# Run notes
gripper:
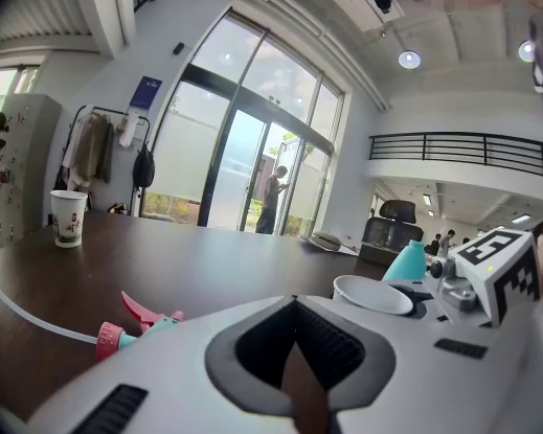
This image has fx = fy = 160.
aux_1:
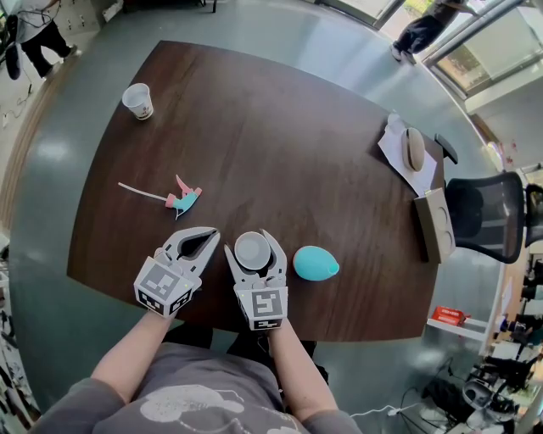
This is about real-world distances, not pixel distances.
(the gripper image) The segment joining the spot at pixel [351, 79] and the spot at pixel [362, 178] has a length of 9 feet.
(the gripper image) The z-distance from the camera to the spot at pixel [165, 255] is 1 foot.
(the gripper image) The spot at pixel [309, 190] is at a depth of 11 feet.
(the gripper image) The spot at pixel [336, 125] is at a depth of 11 feet.
